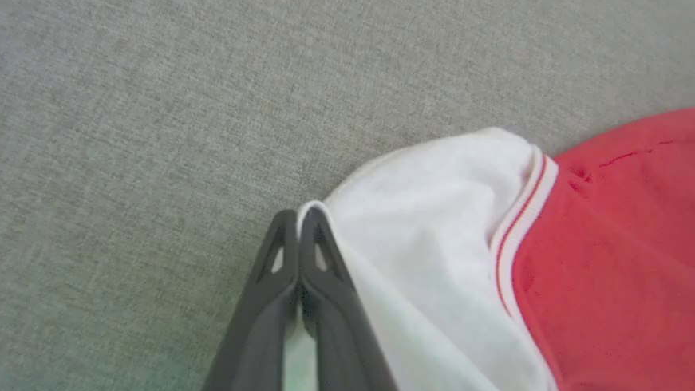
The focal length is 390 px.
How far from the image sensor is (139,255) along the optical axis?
10.8cm

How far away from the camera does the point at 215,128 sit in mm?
125

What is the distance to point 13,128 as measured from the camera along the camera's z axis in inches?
4.02

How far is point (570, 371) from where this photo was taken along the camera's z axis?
0.14 metres

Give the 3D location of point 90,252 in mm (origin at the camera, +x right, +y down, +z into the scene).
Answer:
(-75, 17, 103)

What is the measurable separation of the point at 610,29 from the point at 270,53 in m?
0.18

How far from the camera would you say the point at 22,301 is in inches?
3.72

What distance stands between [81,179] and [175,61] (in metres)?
0.05

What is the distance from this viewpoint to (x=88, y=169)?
0.11 meters

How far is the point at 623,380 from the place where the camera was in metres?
0.15

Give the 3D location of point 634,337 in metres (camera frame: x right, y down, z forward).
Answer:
(0.104, 0.052, 0.157)

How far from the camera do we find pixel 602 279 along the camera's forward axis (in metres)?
0.16

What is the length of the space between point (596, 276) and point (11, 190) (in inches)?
7.86

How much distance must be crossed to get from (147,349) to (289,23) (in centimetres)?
12.2

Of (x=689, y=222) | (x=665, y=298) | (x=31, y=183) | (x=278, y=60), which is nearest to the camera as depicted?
(x=31, y=183)

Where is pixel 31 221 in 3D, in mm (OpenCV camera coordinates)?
(-91, 8, 99)

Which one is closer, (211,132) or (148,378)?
(148,378)

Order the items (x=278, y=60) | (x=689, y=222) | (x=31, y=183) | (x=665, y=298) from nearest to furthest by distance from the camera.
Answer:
(x=31, y=183) → (x=278, y=60) → (x=665, y=298) → (x=689, y=222)

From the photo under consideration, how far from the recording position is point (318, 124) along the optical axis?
138mm

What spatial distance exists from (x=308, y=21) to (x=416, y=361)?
124 millimetres

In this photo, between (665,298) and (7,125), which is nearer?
(7,125)
